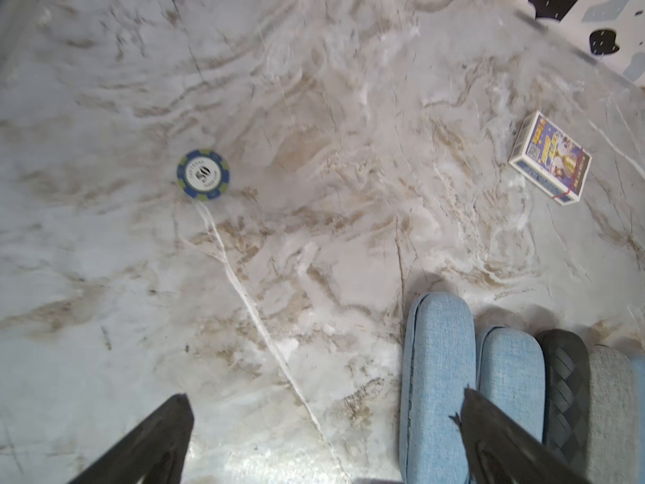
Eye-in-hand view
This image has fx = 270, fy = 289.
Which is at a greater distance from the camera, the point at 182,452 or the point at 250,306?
point at 250,306
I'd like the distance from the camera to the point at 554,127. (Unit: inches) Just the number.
11.9
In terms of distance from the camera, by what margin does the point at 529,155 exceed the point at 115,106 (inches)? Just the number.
2.8
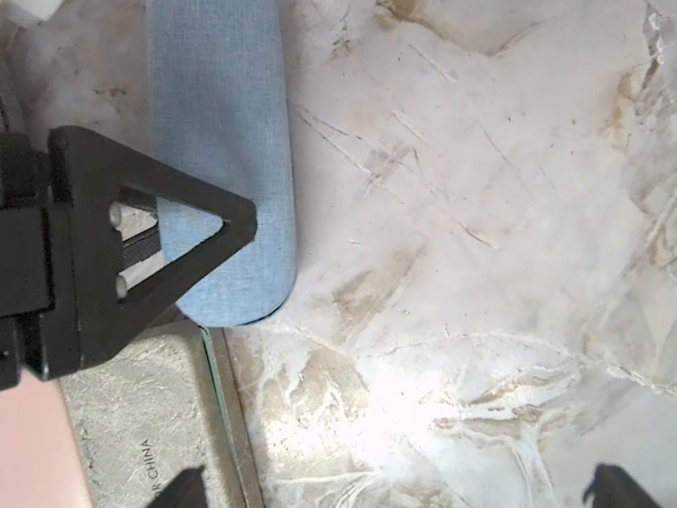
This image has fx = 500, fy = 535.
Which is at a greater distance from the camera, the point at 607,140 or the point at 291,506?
point at 291,506
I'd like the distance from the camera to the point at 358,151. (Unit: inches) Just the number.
10.3
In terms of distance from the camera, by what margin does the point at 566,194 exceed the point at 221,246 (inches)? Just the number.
2.1
